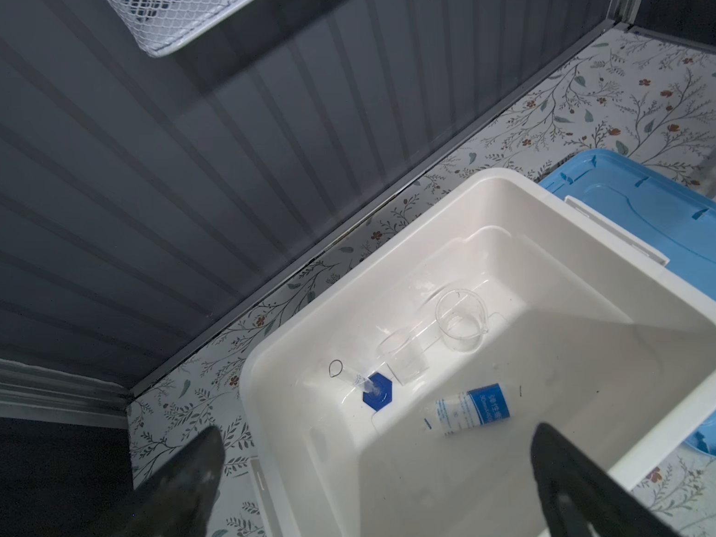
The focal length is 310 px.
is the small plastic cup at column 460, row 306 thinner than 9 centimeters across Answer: yes
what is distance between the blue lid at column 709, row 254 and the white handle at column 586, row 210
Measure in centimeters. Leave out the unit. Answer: 23
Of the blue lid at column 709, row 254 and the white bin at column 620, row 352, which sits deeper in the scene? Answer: blue lid
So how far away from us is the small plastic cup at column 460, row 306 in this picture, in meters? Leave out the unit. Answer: 0.43
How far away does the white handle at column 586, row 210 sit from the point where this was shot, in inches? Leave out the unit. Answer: 11
